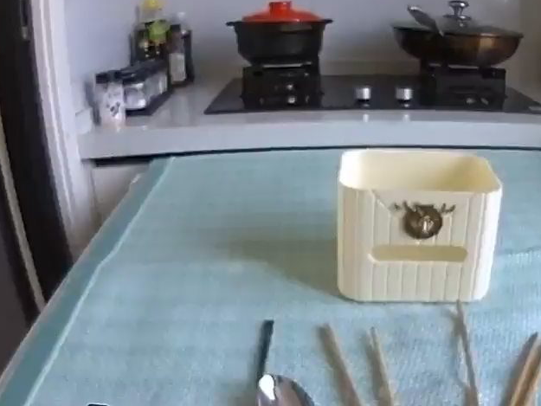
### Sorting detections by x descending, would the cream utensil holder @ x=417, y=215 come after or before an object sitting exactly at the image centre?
Before

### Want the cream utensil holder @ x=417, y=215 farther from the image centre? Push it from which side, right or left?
Left

